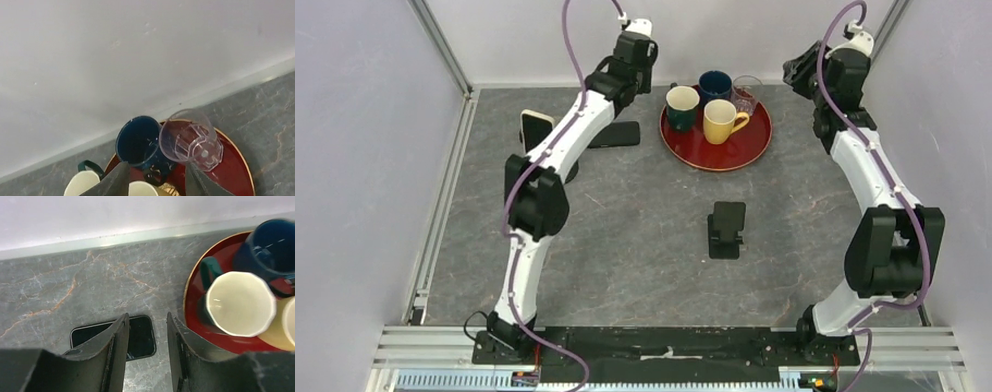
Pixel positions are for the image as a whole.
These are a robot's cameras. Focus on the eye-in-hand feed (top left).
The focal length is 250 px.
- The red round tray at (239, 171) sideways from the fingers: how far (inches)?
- Just about 5.0 inches right.
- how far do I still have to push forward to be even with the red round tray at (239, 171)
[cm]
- Close to 12.8 centimetres.
